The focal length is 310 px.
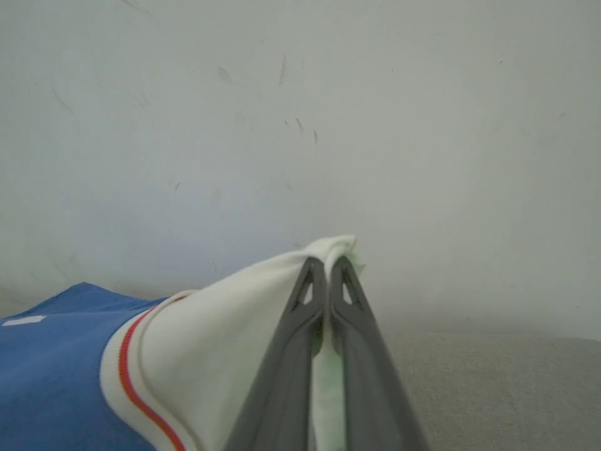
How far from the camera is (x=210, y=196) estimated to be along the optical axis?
1.338 feet

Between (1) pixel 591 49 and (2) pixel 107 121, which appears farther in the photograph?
(2) pixel 107 121

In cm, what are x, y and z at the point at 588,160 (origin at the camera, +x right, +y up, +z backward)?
(31.7, 7.4, -30.8)

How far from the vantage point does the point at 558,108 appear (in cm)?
29.4

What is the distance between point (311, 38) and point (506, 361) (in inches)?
14.64

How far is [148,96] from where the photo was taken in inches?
14.28

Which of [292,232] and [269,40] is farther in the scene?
[292,232]

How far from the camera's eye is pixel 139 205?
1.414 ft

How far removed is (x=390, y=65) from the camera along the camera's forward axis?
307 millimetres

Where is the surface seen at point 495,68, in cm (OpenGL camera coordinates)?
(19.0, 15.4, -29.1)

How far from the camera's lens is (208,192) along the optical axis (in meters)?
0.406

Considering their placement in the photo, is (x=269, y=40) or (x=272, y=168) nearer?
(x=269, y=40)

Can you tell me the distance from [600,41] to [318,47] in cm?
26.6

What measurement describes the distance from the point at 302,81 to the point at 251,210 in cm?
16.5

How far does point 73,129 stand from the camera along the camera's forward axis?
1.302 ft

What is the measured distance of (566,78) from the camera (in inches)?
11.10

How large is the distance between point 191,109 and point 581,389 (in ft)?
1.576
